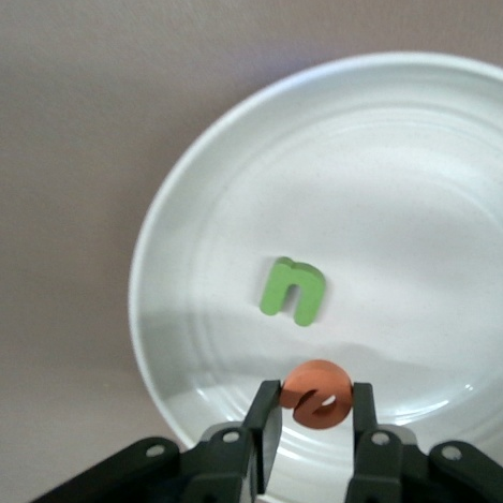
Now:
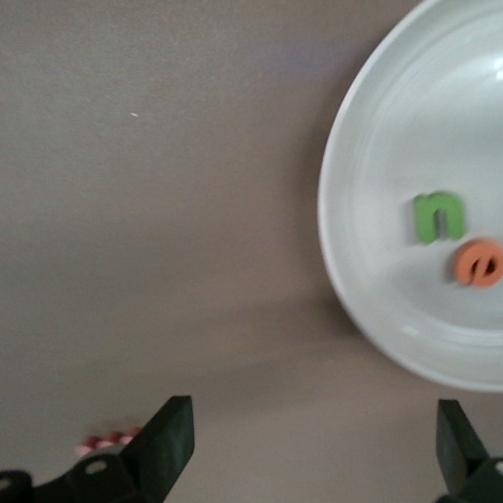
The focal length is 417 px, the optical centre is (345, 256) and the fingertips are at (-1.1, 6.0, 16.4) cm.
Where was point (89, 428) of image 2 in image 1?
out of view
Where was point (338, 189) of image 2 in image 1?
[187, 206]
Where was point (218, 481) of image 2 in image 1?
out of view
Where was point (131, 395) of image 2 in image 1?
out of view
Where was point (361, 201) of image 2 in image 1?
[217, 231]
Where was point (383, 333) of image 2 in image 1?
[166, 380]
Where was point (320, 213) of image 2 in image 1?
[145, 222]
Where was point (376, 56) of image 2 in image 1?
[294, 82]
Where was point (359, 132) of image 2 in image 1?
[243, 156]
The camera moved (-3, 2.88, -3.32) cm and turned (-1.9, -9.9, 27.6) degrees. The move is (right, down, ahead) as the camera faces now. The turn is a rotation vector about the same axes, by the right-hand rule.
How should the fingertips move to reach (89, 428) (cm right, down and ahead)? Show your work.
Same point in image 1: out of view, so can't triangulate
Estimated depth ≈ 24.4 cm
Right of the camera ≈ -15.3 cm
Down from the camera ≈ 10.2 cm
Offset = (right, down, depth) - fingertips = (-15.3, 10.2, 24.4) - (-1.1, 6.0, 16.4) = (-14.2, 4.2, 8.0) cm
Between the fingers? no
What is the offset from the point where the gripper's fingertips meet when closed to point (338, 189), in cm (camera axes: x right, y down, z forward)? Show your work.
Same point in image 1: (187, 206)
Lens distortion: small
With the camera's turn undone = (187, 206) rotated by (1.9, 9.9, -27.6) degrees = (254, 254)
Disparity in x = 254 - 338 = -84 px
Pixels from centre = 254 - 345 = -91 px
Depth = (focal length · move right - pixels from centre · move ahead) / disparity = (417 · (-3) - (-91) · (-3.32)) / (-84) = (-1251 - 302.12) / (-84) = -1553.12 / (-84) = 18.5 cm
Right of the camera = (x - centre x) · depth / focal length = (338 - 345) · 18.5 / 417 = -0.3 cm
Down from the camera = (y - centre y) · depth / focal length = (189 - 256) · 18.5 / 417 = -3.0 cm
Offset = (right, down, depth) - fingertips = (-0.3, -3.0, 18.5) - (-1.1, 6.0, 16.4) = (0.8, -9.0, 2.1) cm
Between the fingers? no
